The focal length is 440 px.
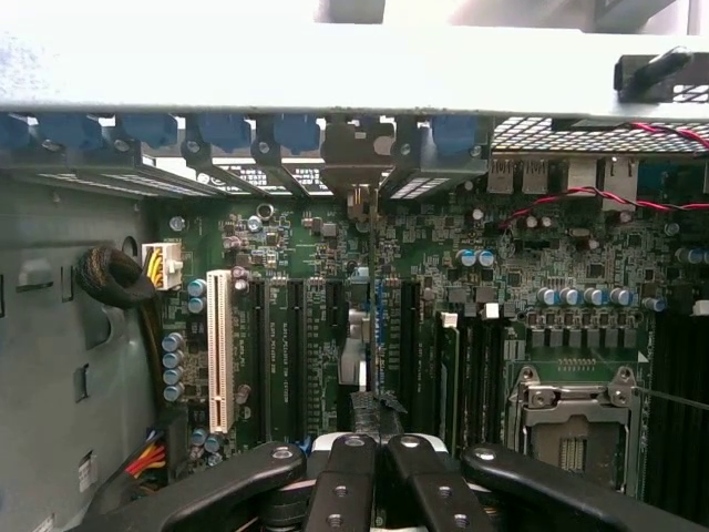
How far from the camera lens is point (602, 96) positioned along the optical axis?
0.284ft

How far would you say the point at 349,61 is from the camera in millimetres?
84

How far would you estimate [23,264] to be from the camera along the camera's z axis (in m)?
0.147

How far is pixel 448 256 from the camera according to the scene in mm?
238

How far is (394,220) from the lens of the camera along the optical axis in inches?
9.31

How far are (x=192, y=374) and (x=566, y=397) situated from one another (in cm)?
20.9

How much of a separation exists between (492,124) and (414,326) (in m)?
0.131

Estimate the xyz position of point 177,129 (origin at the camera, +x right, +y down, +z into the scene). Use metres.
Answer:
(-0.049, -0.040, 0.121)

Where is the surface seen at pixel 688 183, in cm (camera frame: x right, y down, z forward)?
(18.2, -4.8, 23.4)

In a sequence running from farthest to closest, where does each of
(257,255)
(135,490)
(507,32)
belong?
(257,255)
(135,490)
(507,32)

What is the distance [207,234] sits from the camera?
23.5 cm

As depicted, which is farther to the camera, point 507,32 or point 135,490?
point 135,490

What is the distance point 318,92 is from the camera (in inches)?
3.36

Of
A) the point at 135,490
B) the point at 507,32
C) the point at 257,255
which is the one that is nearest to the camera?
the point at 507,32

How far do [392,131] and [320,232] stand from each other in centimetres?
11.8

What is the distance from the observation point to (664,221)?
0.239 metres

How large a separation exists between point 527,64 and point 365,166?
0.053 metres

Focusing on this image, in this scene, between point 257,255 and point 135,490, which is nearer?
point 135,490

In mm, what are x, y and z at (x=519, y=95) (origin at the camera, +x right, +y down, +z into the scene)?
(33, -35, 86)

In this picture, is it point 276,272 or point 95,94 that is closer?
point 95,94

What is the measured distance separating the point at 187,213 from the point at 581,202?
0.699 feet

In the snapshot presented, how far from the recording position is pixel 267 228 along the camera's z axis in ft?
0.773

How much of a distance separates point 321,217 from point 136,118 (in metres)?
0.130
